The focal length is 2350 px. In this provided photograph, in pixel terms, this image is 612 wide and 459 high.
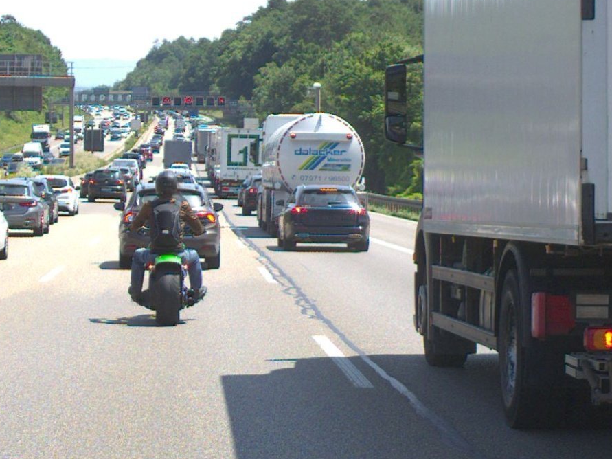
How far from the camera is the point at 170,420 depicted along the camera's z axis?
49.2ft

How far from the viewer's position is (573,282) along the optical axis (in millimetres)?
13728

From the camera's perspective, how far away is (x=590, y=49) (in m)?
12.1

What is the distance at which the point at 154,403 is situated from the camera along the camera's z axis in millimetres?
16080

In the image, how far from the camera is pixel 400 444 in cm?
1377

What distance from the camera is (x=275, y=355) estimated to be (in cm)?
2083

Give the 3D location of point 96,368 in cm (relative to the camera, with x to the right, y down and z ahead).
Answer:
(-171, 113, 1914)

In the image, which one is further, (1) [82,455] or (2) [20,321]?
(2) [20,321]

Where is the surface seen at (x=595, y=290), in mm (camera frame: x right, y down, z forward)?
(1668, 350, 13695)

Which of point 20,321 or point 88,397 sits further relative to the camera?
point 20,321

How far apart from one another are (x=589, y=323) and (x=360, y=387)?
4.70m

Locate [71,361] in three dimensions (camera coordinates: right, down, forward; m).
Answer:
(-1.99, 1.11, 19.93)

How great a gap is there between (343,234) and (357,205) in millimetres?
718

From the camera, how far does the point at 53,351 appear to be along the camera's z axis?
68.5ft

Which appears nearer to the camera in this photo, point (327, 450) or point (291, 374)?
point (327, 450)

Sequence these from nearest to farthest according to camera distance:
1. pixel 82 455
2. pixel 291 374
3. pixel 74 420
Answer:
1. pixel 82 455
2. pixel 74 420
3. pixel 291 374

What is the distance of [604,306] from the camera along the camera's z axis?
1333 cm

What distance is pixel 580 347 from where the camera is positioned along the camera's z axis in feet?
44.5

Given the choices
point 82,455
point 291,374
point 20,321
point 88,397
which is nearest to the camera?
point 82,455

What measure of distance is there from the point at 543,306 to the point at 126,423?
8.93ft

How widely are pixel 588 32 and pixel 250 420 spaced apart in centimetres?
417

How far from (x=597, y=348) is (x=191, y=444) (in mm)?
2405

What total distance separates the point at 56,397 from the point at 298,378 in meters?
2.50
